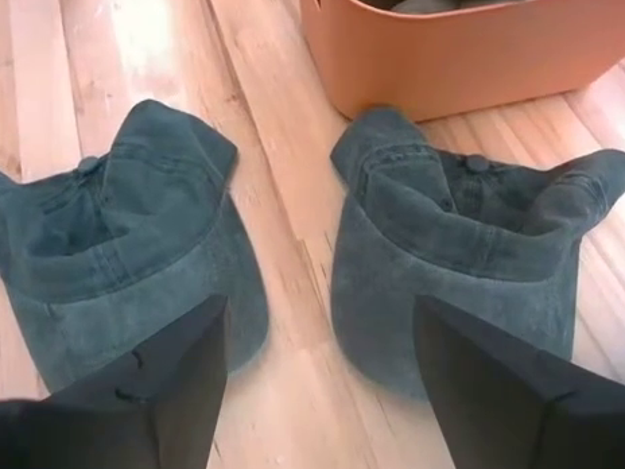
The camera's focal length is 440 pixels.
Seen from the camera, the point at (57, 276) lies at a depth of 0.233 m.
From the lens, the point at (231, 245) is about 0.286 m away.
The point at (152, 227) appears at a camera distance of 0.251 m.
Relative to the camera, the point at (334, 283) sits at a depth of 0.295 m.
The point at (334, 283) and the point at (152, 227) sit about 0.123 m from each other.
In the real scene, the point at (231, 245) and the point at (481, 89) are separated by 0.212 m, point to point.
From the point at (57, 276) to the point at (159, 402) it is 0.214 m.
The distance from the camera to the point at (481, 89) comes out to 0.325 m.
